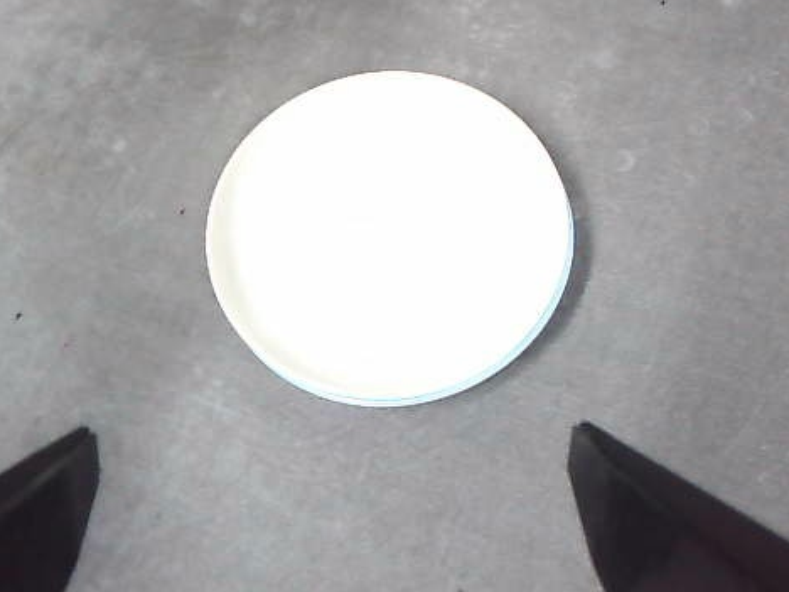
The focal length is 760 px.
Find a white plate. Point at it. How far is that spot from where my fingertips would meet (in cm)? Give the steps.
Where the fingertips would meet: at (339, 450), depth ≈ 12.3 cm
White plate: at (390, 240), depth ≈ 45.0 cm
Ahead = object depth − fingertip depth = 45.0 − 12.3 = 32.7 cm
Right of the fingertips ≈ 3.3 cm
Down from the fingertips ≈ -4.6 cm
Straight-line distance = √(ahead² + right² + down²) = √(32.7² + 3.3² + (-4.6)²) = 33.2 cm
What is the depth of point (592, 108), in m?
0.468
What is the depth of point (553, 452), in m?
0.379
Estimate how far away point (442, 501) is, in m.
0.379
